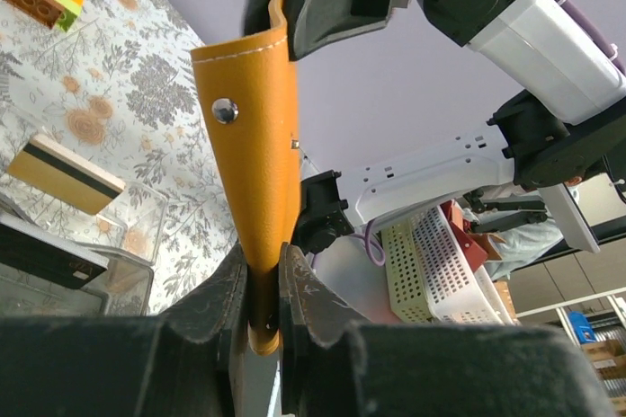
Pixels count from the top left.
whats the distance to the black VIP credit card at (x=13, y=242) from the gripper fingers
(Unit: millimeters)
231 millimetres
